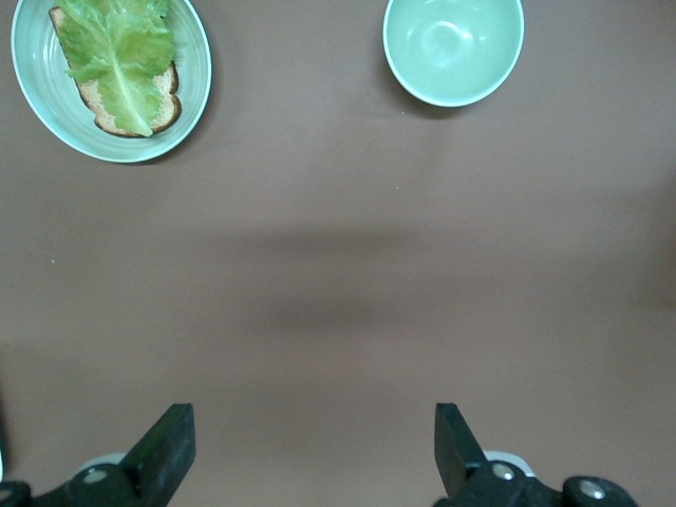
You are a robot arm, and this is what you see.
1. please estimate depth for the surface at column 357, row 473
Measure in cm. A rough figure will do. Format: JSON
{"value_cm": 56}
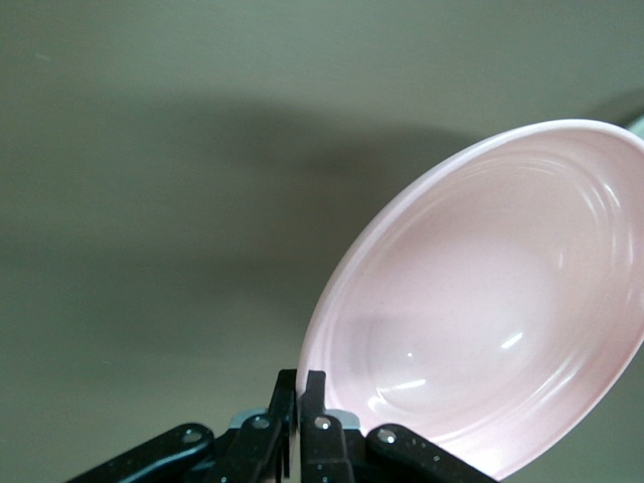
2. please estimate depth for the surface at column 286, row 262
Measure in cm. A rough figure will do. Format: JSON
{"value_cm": 29}
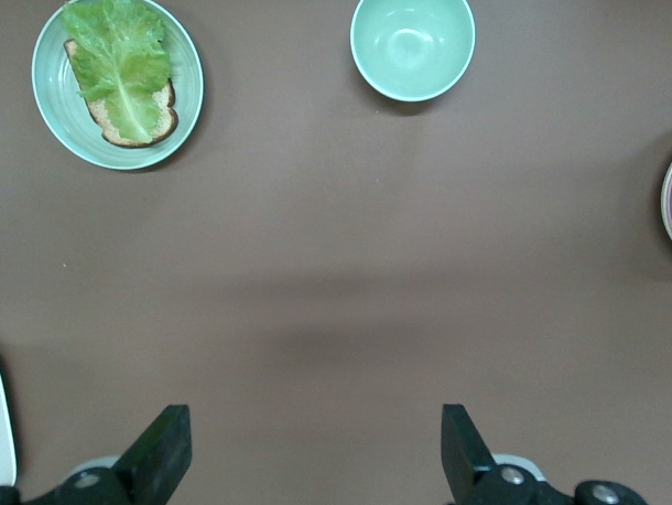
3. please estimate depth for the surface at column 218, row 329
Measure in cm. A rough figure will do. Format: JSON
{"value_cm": 57}
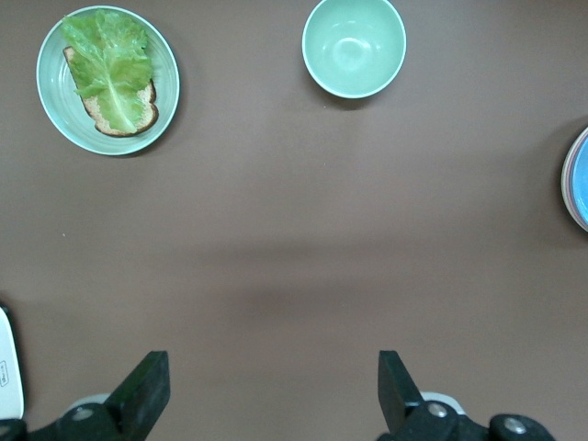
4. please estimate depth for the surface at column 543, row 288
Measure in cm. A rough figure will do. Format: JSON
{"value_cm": 56}
